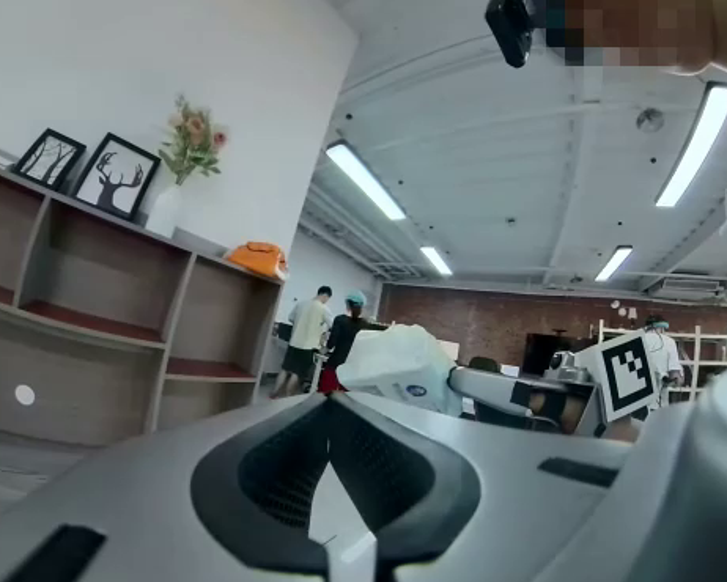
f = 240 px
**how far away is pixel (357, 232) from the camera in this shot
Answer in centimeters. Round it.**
Relative to the camera, pixel (357, 232) sits at a depth of 387 centimeters.

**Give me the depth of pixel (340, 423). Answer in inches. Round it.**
The depth of pixel (340, 423) is 4 inches.

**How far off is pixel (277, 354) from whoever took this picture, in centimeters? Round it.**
From the viewpoint of this photo, pixel (277, 354) is 344 centimeters away.

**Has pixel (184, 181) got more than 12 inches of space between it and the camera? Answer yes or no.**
Yes

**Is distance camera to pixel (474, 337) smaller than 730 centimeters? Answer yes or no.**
Yes

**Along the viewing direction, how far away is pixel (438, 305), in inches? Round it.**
Pixel (438, 305) appears at a camera distance of 197 inches.

